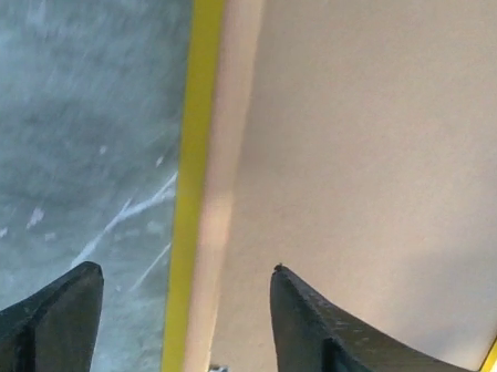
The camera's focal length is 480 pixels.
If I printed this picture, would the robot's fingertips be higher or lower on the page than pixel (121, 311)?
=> higher
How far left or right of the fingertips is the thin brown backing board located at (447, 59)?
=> 0.125m right
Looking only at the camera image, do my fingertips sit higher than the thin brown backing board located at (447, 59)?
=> no
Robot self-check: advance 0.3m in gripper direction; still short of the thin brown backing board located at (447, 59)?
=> no
